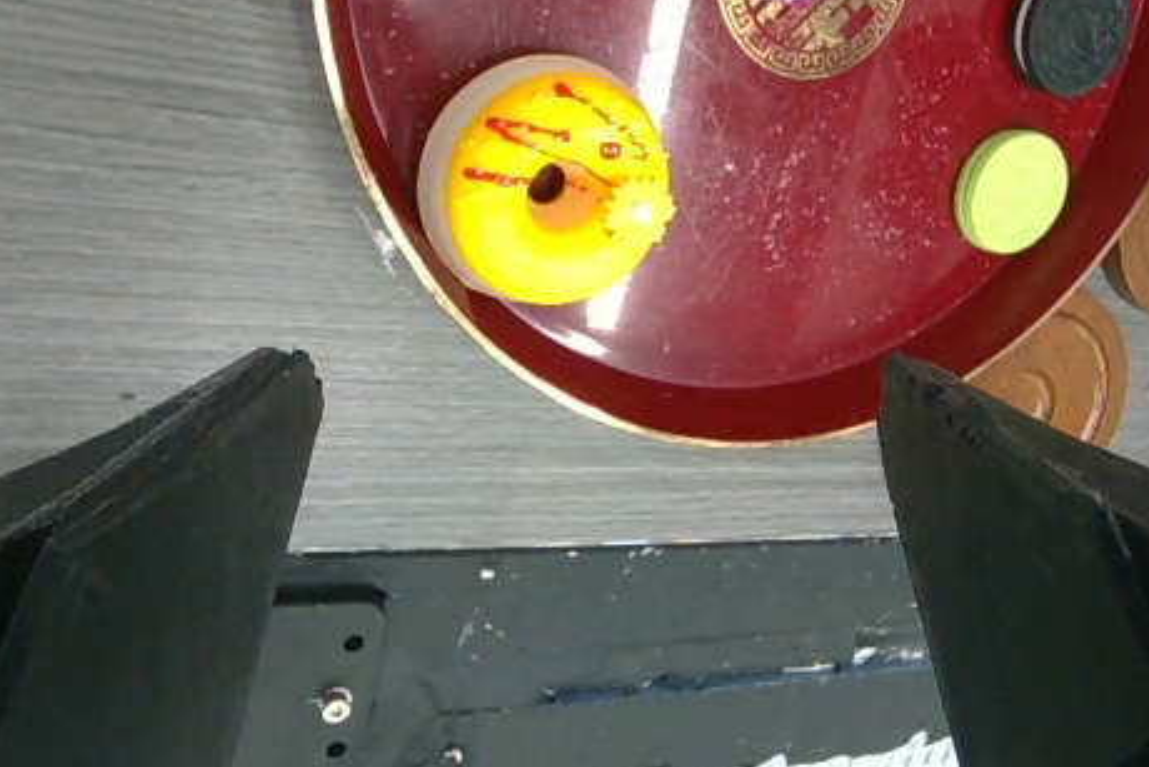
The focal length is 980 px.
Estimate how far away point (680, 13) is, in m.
0.284
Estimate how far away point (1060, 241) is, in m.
0.355
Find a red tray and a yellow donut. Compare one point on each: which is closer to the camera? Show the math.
Red tray: at (815, 258), depth ~ 32.9 cm
Yellow donut: at (543, 171), depth ~ 27.1 cm
Compare the depths: 27.1 < 32.9
Closer: yellow donut
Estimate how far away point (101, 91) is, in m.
0.238
